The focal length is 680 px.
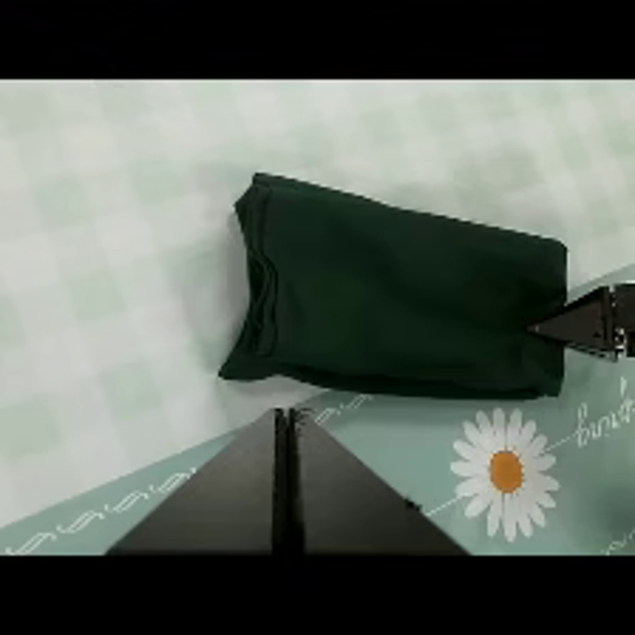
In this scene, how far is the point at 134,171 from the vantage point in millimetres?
556

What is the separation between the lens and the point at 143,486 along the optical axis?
50.4 centimetres

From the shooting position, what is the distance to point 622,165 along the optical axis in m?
0.78

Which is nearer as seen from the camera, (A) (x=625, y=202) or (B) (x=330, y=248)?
(B) (x=330, y=248)

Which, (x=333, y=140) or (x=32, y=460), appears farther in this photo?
(x=333, y=140)

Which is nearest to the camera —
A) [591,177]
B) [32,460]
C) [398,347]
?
[32,460]

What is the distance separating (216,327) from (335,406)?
122 millimetres

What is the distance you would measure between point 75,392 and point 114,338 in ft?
0.16

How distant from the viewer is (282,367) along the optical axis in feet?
1.82

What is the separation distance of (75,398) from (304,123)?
32.3 cm

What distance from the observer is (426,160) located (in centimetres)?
67.6

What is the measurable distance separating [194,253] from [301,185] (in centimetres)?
11.0

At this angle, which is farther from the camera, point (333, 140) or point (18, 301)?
point (333, 140)

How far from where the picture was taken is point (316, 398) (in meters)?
0.57

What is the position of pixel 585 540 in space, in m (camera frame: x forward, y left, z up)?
(0.645, -0.274, -0.201)

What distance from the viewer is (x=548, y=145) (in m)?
0.74

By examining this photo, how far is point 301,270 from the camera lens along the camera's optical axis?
0.57m

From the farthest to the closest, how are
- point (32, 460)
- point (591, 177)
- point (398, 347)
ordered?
point (591, 177) → point (398, 347) → point (32, 460)

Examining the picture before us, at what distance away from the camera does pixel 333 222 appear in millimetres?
572

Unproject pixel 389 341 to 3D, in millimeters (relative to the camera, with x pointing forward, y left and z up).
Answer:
(588, -81, -11)

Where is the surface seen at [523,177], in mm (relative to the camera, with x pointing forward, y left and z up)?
(720, -240, 160)

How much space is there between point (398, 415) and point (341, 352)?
0.08m

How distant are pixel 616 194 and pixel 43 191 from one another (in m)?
0.61
